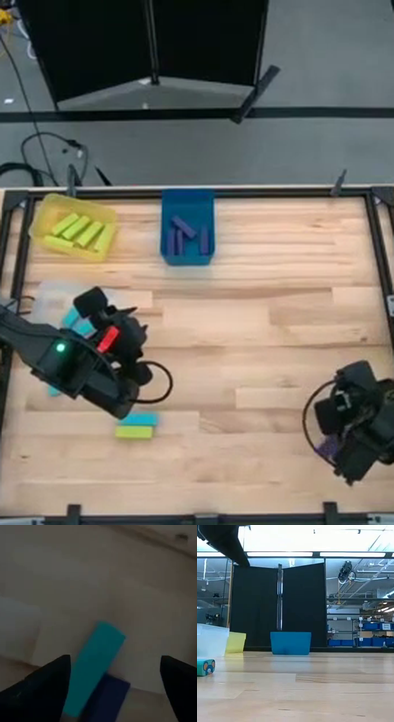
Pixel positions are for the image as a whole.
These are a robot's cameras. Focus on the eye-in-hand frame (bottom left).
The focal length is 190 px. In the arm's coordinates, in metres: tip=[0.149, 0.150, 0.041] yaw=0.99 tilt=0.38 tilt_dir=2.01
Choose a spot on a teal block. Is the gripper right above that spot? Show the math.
Teal block: pixel (94, 665)
Where the gripper would land: (102, 650)
Error right in the picture ≈ -0.005 m
Error up in the picture ≈ -0.012 m
Picture right, in the arm's axes = (cos(yaw), sin(yaw)) = (cos(0.99), sin(0.99)) = (0.549, 0.836)
Picture up, in the arm's axes = (-sin(yaw), cos(yaw)) = (-0.836, 0.549)
Move = error right × picture right + error up × picture up = -0.005 × (0.549, 0.836) + (-0.012) × (-0.836, 0.549) = (0.007, -0.011) m
Goal = tip + move = (0.149, 0.150) + (0.007, -0.011) = (0.156, 0.139) m
Distance to move = √(0.007² + (-0.011)²) = 0.013 m
Lined up (within 0.02 m)? 0.013 < 0.02, so yes
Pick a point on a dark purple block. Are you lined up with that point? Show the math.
Dark purple block: pixel (106, 702)
Where the gripper would land: (102, 650)
Error right in the picture ≈ 0.004 m
Error up in the picture ≈ -0.043 m
Picture right, in the arm's axes = (cos(yaw), sin(yaw)) = (cos(0.99), sin(0.99)) = (0.549, 0.836)
Picture up, in the arm's axes = (-sin(yaw), cos(yaw)) = (-0.836, 0.549)
Move = error right × picture right + error up × picture up = 0.004 × (0.549, 0.836) + (-0.043) × (-0.836, 0.549) = (0.038, -0.020) m
Goal = tip + move = (0.149, 0.150) + (0.038, -0.020) = (0.187, 0.130) m
Distance to move = √(0.038² + (-0.020)²) = 0.043 m
Lined up (within 0.02 m)? 0.043 ≥ 0.02, so no
